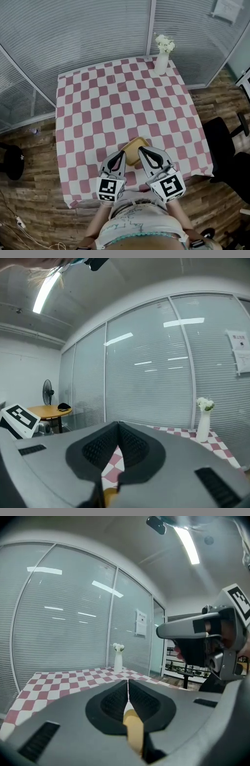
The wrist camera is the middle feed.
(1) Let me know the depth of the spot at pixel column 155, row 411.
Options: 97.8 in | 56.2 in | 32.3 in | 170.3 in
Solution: 32.3 in
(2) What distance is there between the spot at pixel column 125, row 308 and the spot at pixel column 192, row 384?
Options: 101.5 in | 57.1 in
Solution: 57.1 in
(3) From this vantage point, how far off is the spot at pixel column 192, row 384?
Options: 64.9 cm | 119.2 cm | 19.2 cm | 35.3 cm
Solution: 64.9 cm
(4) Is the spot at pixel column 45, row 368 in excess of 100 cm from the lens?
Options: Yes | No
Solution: Yes
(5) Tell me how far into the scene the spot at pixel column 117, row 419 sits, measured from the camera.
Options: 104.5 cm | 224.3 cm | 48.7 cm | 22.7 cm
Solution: 104.5 cm
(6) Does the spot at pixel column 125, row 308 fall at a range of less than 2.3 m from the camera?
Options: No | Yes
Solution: Yes
